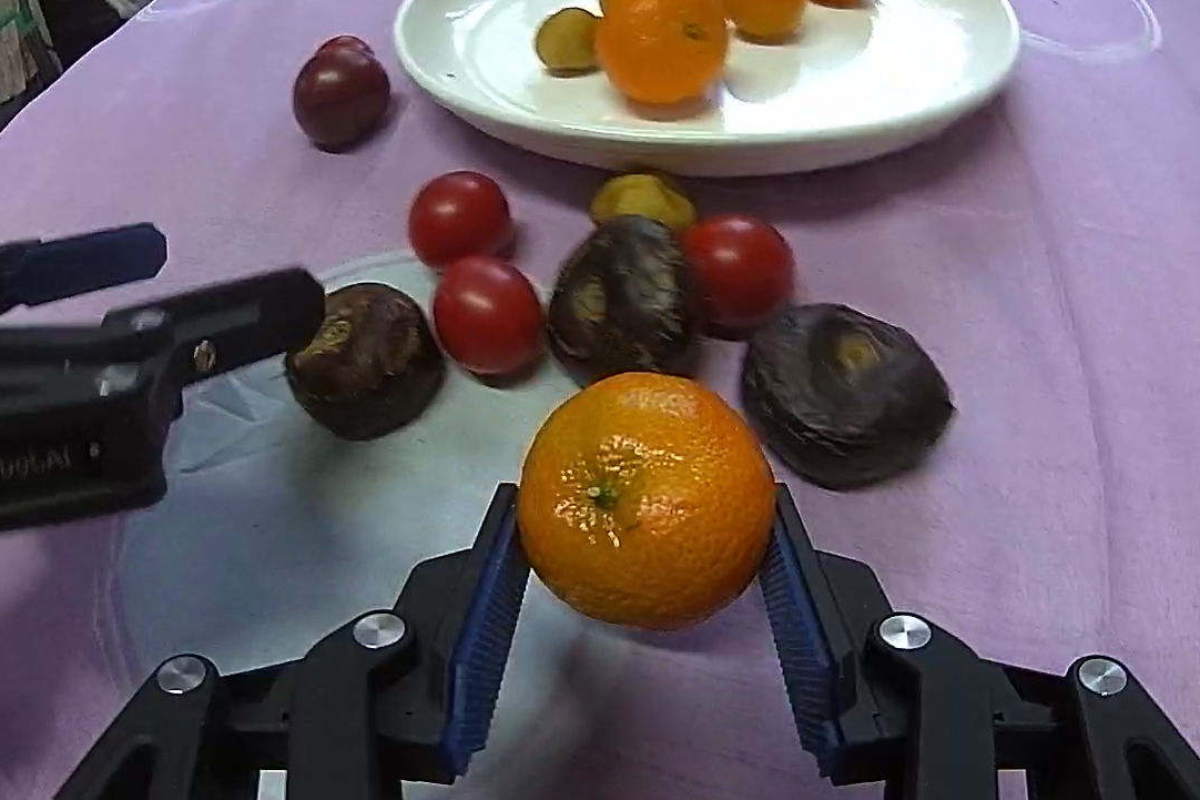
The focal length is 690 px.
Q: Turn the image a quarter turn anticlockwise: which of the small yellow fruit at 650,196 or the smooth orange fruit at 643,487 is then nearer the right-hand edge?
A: the smooth orange fruit
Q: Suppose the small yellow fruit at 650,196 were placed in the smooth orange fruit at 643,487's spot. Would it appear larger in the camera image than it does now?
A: yes
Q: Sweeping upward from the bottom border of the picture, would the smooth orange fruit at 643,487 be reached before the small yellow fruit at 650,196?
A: yes
